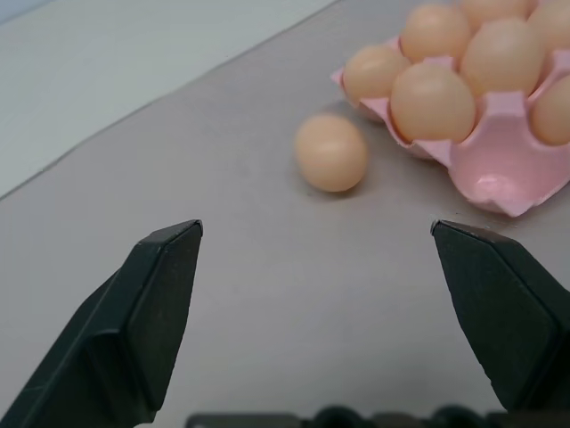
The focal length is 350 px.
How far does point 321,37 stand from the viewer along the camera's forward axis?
11.92 inches

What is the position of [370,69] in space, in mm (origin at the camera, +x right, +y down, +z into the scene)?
(48, -82, 196)

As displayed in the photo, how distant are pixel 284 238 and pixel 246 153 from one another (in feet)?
0.242

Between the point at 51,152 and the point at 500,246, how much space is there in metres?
0.317

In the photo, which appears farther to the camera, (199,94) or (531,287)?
(199,94)

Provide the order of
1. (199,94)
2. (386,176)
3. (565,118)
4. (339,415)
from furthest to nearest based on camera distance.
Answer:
(199,94) > (386,176) > (565,118) > (339,415)

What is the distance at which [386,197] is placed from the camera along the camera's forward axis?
0.633 ft

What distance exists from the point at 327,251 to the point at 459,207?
73mm

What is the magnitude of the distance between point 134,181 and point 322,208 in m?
0.132

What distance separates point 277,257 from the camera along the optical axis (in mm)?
181

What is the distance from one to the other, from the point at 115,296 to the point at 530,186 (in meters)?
0.183

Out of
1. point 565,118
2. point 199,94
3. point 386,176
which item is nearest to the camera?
point 565,118

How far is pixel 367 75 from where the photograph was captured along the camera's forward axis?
7.73 inches

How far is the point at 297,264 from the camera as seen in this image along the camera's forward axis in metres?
0.177

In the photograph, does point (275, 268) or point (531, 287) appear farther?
point (275, 268)

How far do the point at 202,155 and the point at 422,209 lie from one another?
5.73 inches

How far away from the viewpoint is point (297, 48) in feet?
0.985

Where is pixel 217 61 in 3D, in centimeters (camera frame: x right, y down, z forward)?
(-6.1, -13.9, 31.3)

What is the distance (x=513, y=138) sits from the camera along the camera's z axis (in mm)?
173

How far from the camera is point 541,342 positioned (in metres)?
0.061

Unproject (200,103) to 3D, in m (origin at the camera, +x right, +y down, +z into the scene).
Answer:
(-0.067, -0.089, 0.278)

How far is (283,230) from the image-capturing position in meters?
0.191

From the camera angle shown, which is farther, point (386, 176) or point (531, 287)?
point (386, 176)
